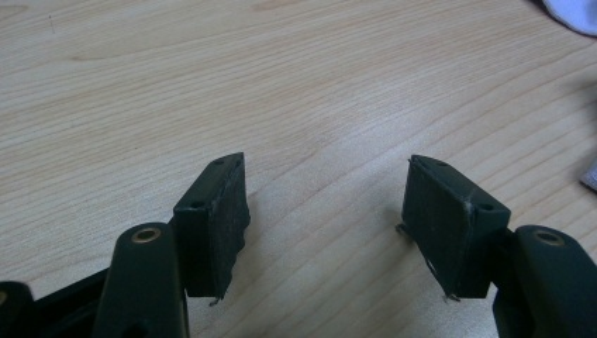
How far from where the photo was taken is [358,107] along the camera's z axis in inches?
5.07

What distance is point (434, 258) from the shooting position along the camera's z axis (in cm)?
7.7

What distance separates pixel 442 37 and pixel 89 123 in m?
0.166

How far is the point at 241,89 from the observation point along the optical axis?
133mm

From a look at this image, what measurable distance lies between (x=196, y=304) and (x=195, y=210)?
0.044 m

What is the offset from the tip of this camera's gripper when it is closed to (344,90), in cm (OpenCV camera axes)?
(1.0, -4.1, 2.1)

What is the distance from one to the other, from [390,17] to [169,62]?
0.369 feet

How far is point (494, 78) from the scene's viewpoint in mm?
138

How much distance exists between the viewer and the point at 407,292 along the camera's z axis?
9.5 cm

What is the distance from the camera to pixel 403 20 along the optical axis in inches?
6.13

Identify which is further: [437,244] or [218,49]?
[218,49]

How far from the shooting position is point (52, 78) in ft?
0.444

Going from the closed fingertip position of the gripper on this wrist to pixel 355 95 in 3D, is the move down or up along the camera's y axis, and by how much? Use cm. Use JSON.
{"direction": "up", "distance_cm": 3.8}

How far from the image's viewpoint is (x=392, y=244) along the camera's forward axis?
0.334 feet

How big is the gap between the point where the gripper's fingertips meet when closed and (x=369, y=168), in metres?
0.018

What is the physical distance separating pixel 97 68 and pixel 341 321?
14.7cm

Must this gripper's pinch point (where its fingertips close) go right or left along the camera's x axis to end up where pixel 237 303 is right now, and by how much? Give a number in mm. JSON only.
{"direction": "left", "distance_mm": 29}

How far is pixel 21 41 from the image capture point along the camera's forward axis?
0.146 metres

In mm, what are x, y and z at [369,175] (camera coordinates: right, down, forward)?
(27, 3, 114)

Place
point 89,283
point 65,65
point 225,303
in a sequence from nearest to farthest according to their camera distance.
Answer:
point 89,283, point 225,303, point 65,65

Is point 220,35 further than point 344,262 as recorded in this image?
Yes

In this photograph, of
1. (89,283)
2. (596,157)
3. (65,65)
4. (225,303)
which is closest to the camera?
(89,283)

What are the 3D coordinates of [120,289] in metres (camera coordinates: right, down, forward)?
(-0.030, 0.020, 0.051)

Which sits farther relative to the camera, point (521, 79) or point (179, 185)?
point (521, 79)

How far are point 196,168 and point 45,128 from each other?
6.7cm

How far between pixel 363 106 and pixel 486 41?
7.7 centimetres

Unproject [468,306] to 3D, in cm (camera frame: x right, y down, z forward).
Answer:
(5.2, 4.2, 9.2)
